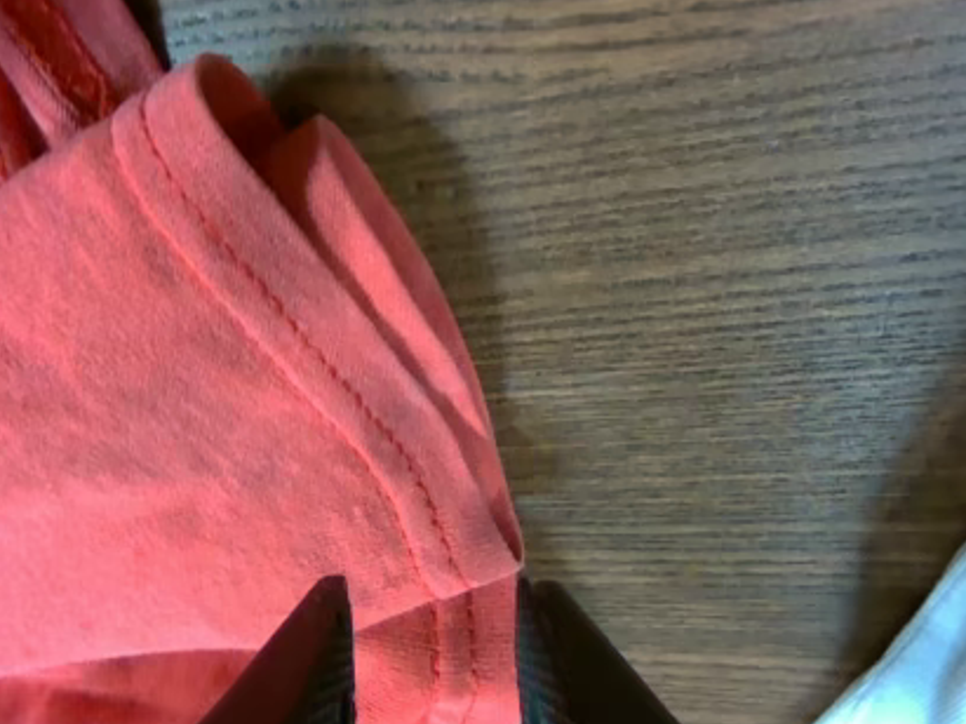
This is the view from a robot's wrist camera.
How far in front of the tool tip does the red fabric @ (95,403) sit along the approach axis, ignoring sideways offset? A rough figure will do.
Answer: about 2 centimeters
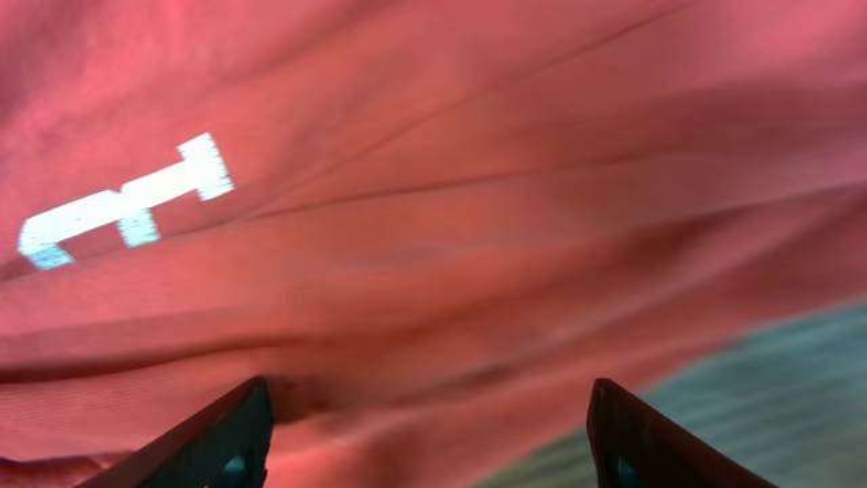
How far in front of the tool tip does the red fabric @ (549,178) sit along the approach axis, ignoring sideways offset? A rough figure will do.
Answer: about 5 centimeters
